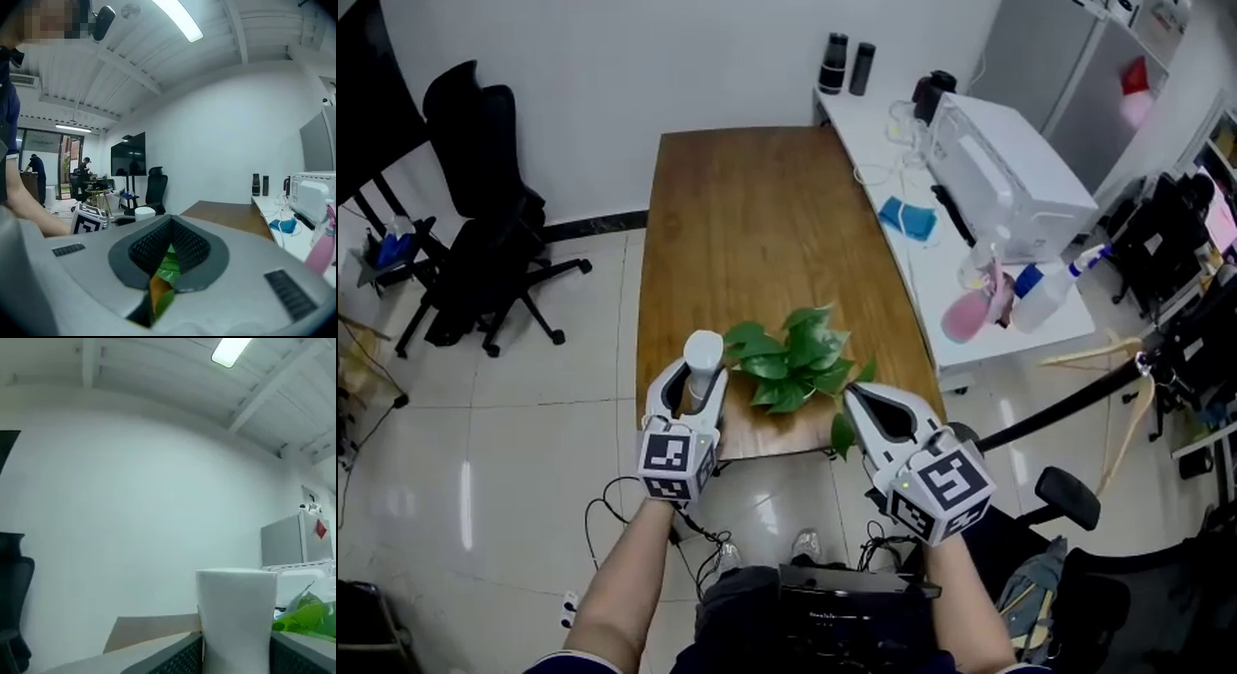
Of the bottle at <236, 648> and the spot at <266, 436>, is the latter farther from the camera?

Yes

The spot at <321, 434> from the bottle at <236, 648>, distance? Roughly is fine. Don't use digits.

Two hundred seventy-one centimetres

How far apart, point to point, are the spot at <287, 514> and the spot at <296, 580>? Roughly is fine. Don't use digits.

One hundred forty-three centimetres

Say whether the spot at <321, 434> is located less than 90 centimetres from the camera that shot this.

No

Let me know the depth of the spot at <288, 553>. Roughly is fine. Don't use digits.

One hundred three centimetres

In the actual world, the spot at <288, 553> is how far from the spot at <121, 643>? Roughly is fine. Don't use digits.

One hundred twenty-nine centimetres

